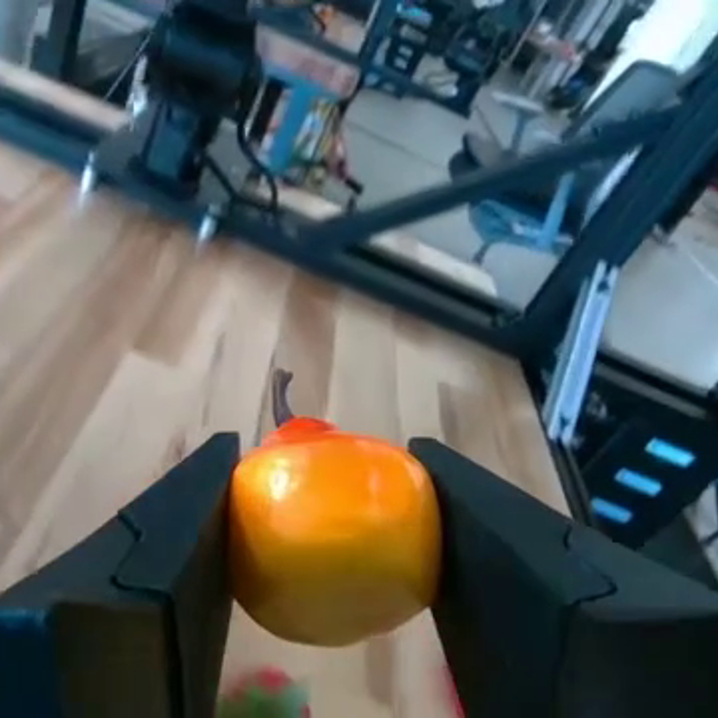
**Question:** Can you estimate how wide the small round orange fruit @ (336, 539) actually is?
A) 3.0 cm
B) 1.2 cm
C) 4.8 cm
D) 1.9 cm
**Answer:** A) 3.0 cm

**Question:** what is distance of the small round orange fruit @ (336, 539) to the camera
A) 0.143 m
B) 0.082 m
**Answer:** B) 0.082 m

